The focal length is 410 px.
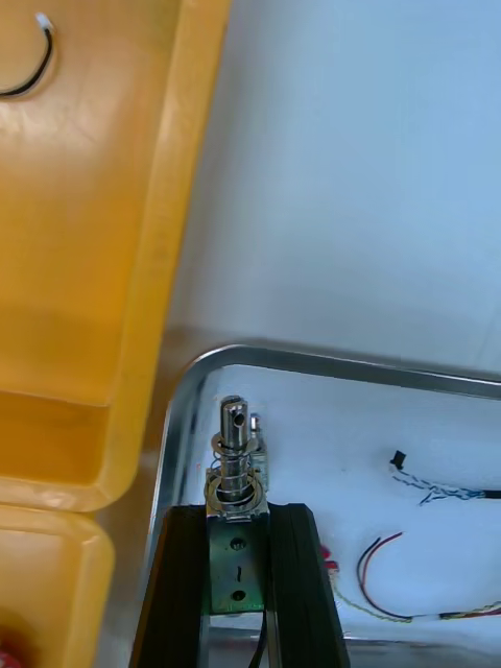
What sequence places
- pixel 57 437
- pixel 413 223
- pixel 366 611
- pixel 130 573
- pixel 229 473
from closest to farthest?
pixel 229 473 → pixel 57 437 → pixel 413 223 → pixel 130 573 → pixel 366 611

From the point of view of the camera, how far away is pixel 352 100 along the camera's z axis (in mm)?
215

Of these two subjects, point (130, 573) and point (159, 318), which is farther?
point (130, 573)

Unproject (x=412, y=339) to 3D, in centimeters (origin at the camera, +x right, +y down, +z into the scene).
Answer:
(10.9, 1.0, 25.9)

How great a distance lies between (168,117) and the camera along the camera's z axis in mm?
148

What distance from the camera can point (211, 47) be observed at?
0.143m

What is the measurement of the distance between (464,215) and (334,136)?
92 millimetres

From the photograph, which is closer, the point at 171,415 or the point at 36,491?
the point at 36,491

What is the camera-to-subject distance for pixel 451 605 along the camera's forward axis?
12.84 inches

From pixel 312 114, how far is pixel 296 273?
0.280ft

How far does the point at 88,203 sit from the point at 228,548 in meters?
0.184

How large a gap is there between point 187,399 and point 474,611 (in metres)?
0.310

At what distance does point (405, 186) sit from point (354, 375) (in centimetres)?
11.1

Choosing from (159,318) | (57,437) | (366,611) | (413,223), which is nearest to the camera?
(159,318)

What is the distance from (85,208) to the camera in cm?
21.5

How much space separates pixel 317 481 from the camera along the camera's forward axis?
0.921 ft

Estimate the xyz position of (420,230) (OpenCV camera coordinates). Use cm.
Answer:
(10.5, -5.5, 23.9)

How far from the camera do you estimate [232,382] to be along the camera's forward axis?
25.3 cm

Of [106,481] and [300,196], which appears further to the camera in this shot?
[300,196]

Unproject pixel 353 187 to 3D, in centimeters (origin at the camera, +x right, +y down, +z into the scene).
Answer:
(6.3, -7.6, 22.8)

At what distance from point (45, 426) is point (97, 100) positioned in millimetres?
172

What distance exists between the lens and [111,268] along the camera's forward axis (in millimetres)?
225

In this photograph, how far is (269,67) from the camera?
206 mm
